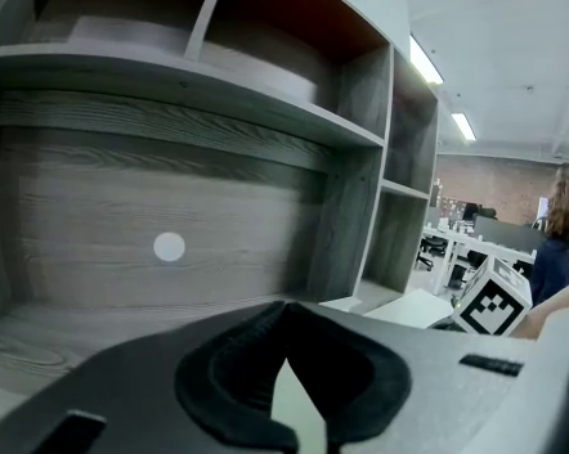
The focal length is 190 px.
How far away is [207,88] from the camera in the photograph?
16.9 centimetres

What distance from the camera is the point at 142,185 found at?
248mm

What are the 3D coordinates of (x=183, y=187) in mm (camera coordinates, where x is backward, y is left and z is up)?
(-280, 158, 61)

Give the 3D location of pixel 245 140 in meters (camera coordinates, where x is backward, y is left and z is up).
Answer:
(-0.293, 0.064, 0.139)

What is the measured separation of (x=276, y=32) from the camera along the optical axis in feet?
0.871

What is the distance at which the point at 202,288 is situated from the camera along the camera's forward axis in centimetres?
34.3

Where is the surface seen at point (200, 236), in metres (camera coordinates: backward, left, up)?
(-0.316, 0.143, -0.017)

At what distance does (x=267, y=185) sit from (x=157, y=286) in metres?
0.265

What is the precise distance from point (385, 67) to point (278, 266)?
453mm

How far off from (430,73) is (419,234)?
2.263 metres

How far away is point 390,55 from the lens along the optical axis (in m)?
0.254

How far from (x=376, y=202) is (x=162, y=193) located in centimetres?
34.9

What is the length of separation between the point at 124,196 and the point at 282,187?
10.57 inches

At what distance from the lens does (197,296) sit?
34.2 centimetres

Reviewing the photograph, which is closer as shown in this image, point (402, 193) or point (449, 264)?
point (402, 193)

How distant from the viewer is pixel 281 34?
10.66 inches

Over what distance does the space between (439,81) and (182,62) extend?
2718 millimetres

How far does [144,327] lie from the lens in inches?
10.21

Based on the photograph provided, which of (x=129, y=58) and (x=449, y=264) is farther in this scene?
(x=449, y=264)

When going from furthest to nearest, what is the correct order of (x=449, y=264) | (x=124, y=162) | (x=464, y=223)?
1. (x=449, y=264)
2. (x=464, y=223)
3. (x=124, y=162)

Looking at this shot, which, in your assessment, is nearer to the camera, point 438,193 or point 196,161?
point 196,161

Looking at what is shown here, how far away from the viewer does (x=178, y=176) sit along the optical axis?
10.67 inches

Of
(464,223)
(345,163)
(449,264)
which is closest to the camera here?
(345,163)
